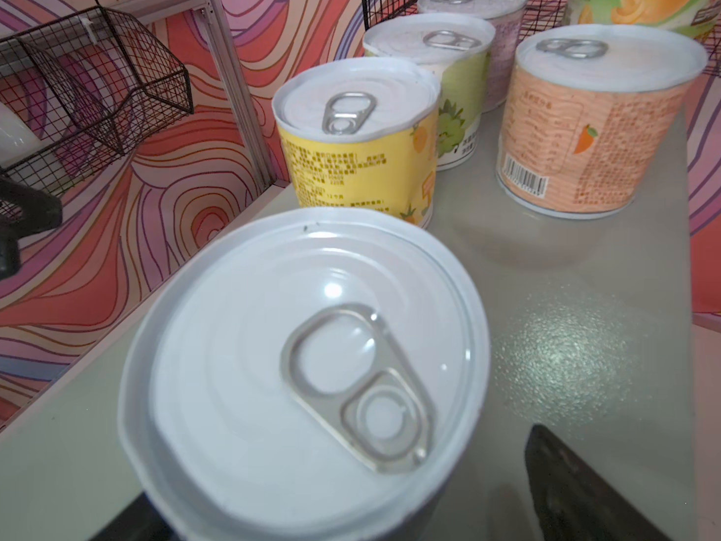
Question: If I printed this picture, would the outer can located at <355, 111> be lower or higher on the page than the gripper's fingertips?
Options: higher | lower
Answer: higher

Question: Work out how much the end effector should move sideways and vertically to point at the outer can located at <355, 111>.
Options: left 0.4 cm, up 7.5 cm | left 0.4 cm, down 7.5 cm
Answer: left 0.4 cm, up 7.5 cm

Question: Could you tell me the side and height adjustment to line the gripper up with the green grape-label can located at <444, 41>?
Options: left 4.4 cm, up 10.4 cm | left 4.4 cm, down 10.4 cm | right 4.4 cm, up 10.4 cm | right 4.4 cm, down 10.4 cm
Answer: right 4.4 cm, up 10.4 cm

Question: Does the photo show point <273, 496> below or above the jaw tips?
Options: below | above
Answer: below

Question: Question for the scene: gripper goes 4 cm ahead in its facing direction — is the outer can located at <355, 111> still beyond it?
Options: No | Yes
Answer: Yes

